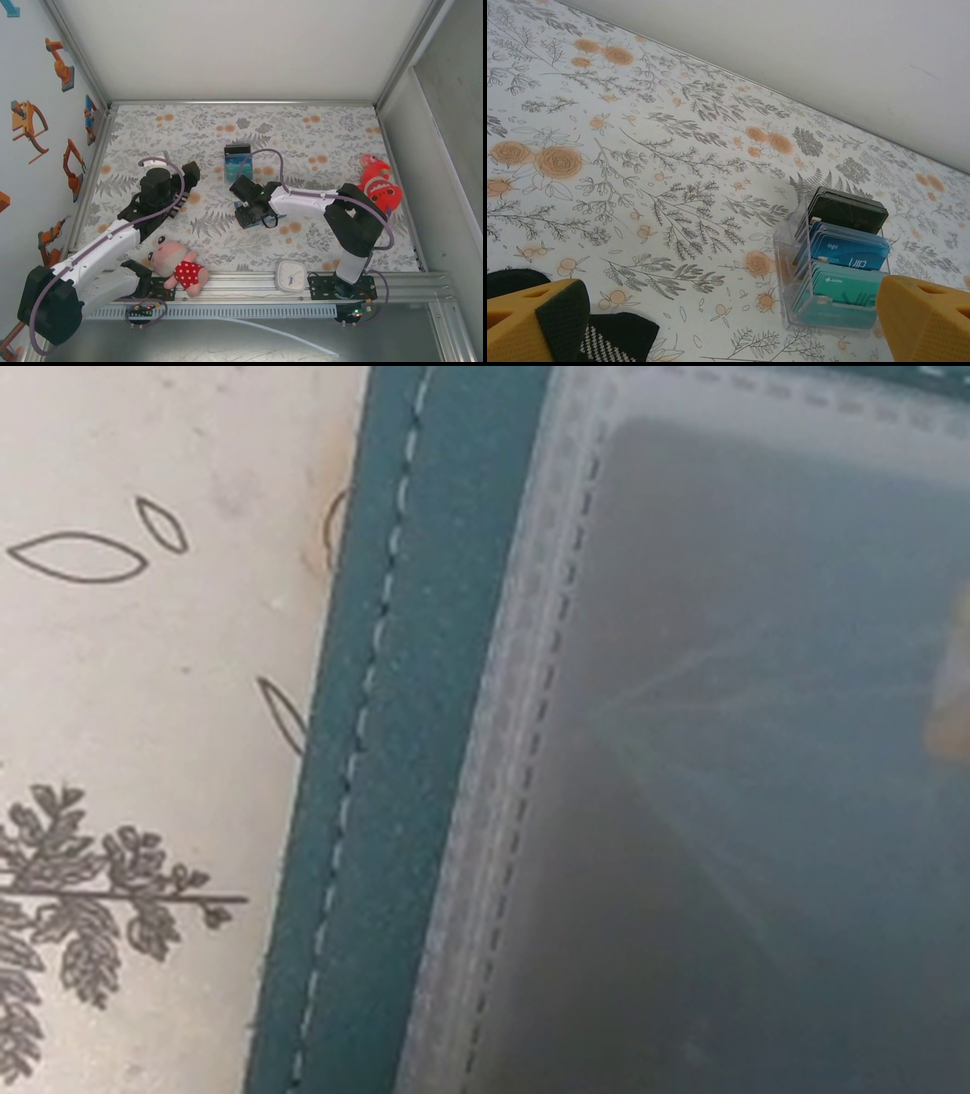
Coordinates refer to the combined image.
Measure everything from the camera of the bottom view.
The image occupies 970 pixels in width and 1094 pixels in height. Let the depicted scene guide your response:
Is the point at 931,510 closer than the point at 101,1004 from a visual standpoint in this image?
Yes

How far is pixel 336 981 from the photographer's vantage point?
9.9 centimetres

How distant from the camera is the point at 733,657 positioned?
89 millimetres

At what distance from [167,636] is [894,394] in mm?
51

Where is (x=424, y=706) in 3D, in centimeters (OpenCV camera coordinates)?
(-0.4, -0.1, 9.5)

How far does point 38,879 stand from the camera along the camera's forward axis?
0.107m

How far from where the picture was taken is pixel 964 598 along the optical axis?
87 millimetres

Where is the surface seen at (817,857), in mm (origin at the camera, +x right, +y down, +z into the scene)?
(21, 8, 89)

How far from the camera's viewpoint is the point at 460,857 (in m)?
0.095

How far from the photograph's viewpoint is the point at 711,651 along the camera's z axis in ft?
0.294

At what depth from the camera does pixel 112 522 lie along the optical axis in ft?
0.342

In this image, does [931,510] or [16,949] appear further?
[16,949]

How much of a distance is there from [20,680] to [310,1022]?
31 mm

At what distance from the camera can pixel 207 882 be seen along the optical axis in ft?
0.345
